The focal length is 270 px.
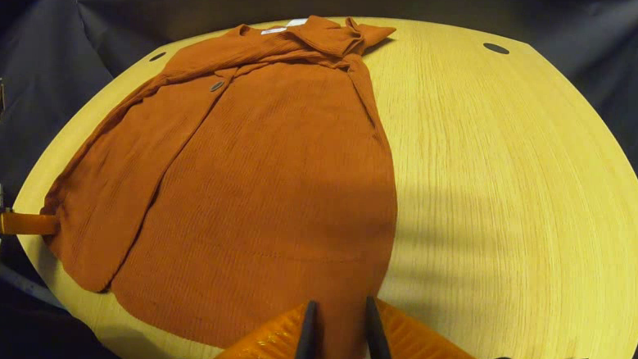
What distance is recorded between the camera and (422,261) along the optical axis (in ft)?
0.503

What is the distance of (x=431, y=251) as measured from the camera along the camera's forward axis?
0.157m

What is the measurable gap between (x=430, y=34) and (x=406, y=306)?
0.558 m

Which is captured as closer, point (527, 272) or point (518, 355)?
point (518, 355)

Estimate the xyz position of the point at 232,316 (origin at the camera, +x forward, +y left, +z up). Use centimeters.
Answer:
(13.8, 5.7, -9.6)

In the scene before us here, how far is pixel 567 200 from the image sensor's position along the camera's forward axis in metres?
0.161

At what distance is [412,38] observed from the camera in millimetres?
414

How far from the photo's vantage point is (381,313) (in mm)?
114

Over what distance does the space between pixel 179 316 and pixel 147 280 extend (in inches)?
1.75

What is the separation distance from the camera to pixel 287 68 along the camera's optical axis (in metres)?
0.320

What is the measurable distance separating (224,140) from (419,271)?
210 mm

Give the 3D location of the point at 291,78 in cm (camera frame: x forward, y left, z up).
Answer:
(30.1, 3.6, 14.2)

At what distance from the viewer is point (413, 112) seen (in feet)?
0.829

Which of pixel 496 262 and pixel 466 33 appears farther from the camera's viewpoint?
pixel 466 33

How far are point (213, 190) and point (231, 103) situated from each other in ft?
0.438

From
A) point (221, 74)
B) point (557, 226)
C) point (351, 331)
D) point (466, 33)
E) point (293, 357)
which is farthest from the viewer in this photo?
point (466, 33)

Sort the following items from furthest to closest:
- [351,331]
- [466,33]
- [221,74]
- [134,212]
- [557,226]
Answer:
[466,33] → [221,74] → [134,212] → [557,226] → [351,331]

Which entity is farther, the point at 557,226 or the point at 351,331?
the point at 557,226

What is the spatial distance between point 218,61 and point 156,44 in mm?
645

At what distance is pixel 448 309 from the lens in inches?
5.09

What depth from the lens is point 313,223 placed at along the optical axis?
0.177 metres

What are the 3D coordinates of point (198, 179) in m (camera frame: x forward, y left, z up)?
(0.211, 0.105, 0.002)

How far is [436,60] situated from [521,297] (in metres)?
0.378
